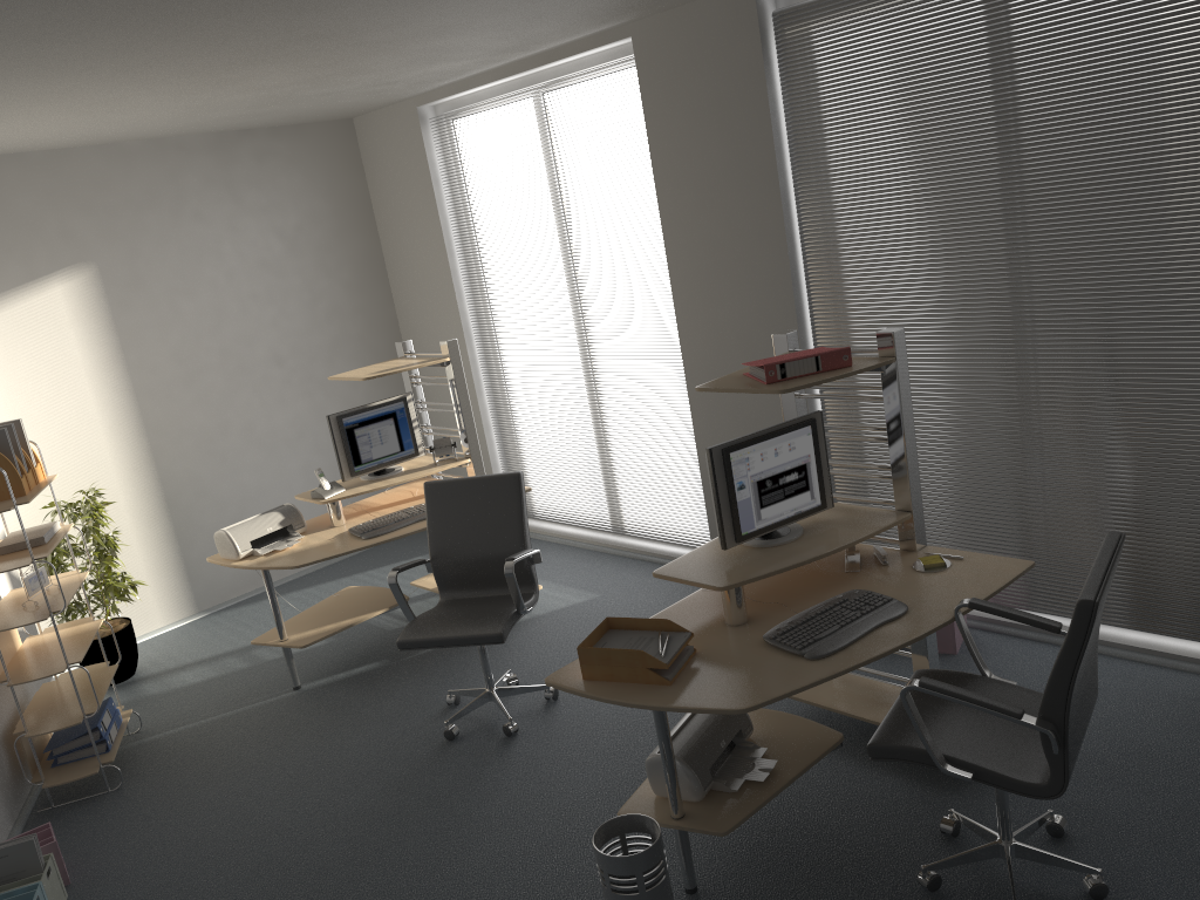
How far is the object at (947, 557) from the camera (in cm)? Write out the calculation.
Endpoints: (930, 553), (963, 556)
Real size: about 11.8 cm
Size in pixels = sqrt((963 - 930)^2 + (556 - 553)^2) = 33 px
Focal length: about 1040 px
Depth = focal length * real size / size in pixels = 1040 * 11.8 / 33 = 371.9 cm
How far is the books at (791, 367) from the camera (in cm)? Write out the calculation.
Endpoints: (747, 374), (851, 351)
Real size: about 38.5 cm
Size in pixels = sqrt((851 - 747)^2 + (374 - 351)^2) = 107 px
Depth = focal length * real size / size in pixels = 1040 * 38.5 / 107 = 374.2 cm
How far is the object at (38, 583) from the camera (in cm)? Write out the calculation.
Endpoints: (31, 563), (31, 600)
Real size: about 16.7 cm
Size in pixels = 600 - 563 = 37 px
Depth = focal length * real size / size in pixels = 1040 * 16.7 / 37 = 469.4 cm
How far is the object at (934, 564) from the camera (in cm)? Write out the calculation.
Endpoints: (913, 565), (950, 562)
Real size: about 13.4 cm
Size in pixels = sqrt((950 - 913)^2 + (565 - 562)^2) = 37 px
Depth = focal length * real size / size in pixels = 1040 * 13.4 / 37 = 376.6 cm
